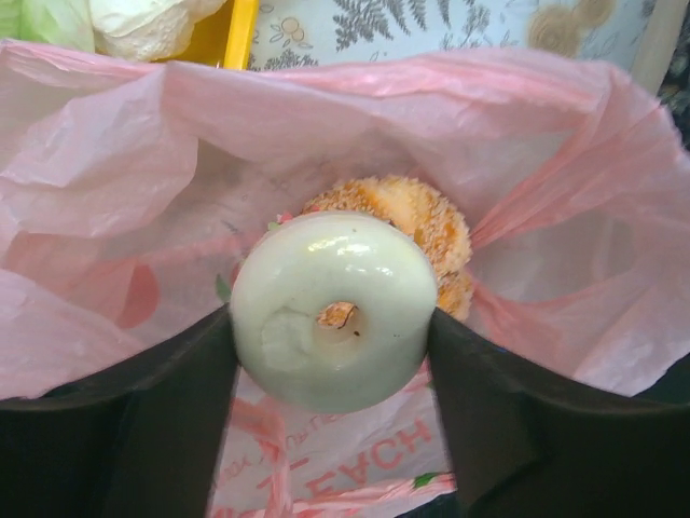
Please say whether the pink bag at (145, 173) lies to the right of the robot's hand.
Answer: no
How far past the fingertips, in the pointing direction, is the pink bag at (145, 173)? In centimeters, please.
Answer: 2.7
